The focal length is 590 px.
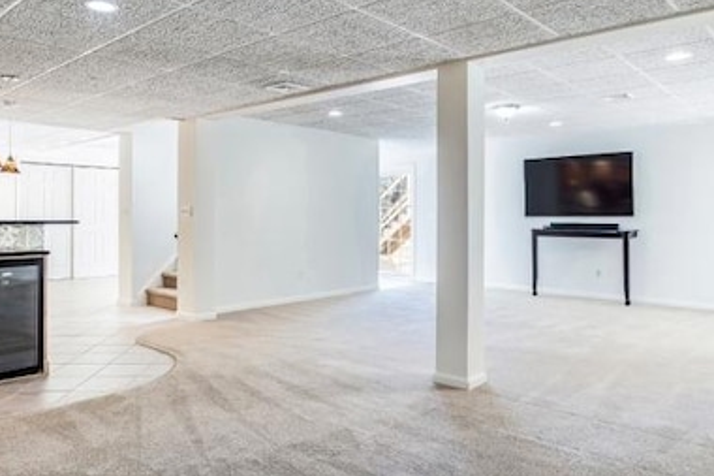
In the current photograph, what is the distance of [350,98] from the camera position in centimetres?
639

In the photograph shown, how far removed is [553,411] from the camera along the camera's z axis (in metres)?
3.89

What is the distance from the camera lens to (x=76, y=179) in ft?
38.0

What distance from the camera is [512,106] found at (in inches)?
267

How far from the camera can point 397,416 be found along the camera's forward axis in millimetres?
3733

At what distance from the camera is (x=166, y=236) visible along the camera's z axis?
8.65 metres

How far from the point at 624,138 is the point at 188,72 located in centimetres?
666

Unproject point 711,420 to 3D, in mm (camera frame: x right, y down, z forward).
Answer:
(2160, 1112, 3747)

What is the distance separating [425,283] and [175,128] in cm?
517

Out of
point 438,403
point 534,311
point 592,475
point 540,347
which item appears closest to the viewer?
point 592,475

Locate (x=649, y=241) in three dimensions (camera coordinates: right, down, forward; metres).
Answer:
(4.16, 0.05, 8.65)

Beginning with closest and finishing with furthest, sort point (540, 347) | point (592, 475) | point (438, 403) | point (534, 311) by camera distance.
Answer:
point (592, 475) → point (438, 403) → point (540, 347) → point (534, 311)

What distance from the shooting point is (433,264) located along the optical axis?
37.5 ft

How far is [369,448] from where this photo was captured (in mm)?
3213

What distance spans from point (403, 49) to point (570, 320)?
173 inches

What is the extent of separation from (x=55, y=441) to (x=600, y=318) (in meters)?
6.19

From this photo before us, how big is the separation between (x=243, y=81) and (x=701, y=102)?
5.02 metres

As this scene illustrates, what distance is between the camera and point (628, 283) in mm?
8591

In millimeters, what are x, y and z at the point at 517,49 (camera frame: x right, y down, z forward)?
(1121, -1321, 4177)

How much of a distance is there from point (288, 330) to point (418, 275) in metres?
5.43

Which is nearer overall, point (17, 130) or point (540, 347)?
point (540, 347)

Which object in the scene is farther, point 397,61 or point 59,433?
point 397,61
